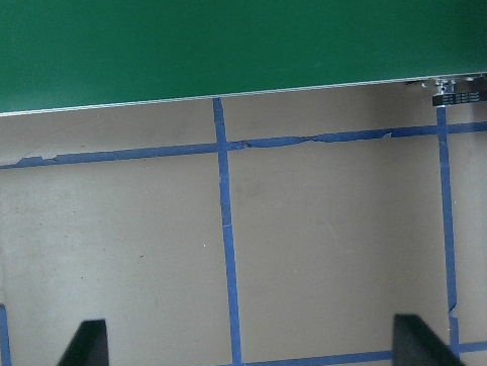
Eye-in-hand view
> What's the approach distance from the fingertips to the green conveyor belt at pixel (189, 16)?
Roughly 286 millimeters
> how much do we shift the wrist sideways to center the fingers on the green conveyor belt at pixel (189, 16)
34 millimeters left
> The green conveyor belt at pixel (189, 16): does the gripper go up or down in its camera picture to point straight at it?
Up
